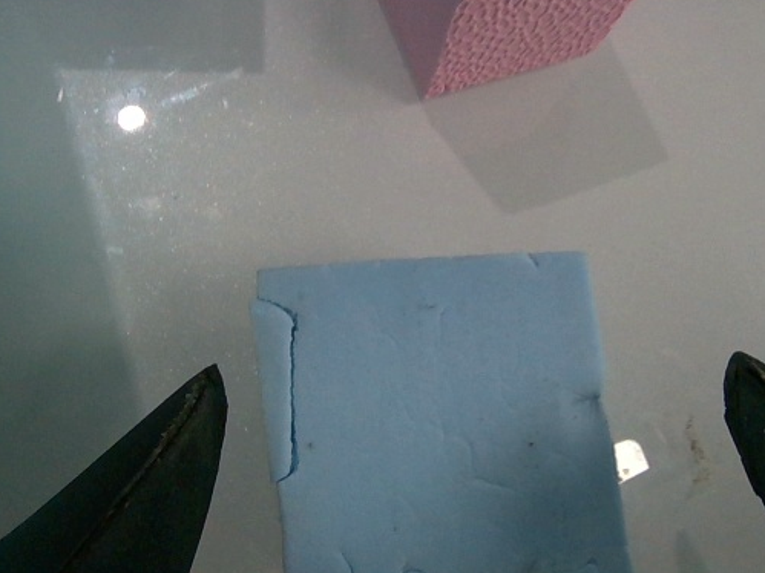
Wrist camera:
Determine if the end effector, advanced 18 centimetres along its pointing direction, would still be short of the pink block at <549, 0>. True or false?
False
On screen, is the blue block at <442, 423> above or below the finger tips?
Below
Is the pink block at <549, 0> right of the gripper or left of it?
right
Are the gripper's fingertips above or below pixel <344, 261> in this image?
Below
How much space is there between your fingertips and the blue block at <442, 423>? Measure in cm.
1.1
